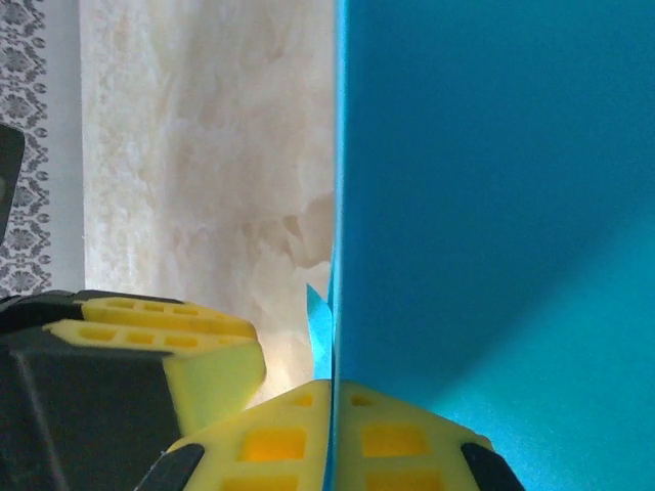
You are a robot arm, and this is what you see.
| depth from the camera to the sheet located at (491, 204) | 4 in. |
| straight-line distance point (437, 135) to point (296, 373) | 4 in. |
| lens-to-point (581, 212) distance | 3 in. |
